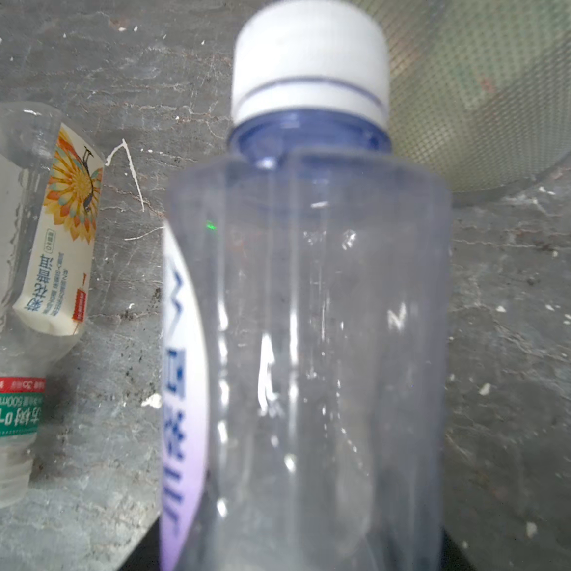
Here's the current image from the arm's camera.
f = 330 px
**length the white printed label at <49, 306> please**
116mm.

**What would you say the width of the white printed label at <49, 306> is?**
33mm.

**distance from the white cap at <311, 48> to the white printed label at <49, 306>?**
190mm.

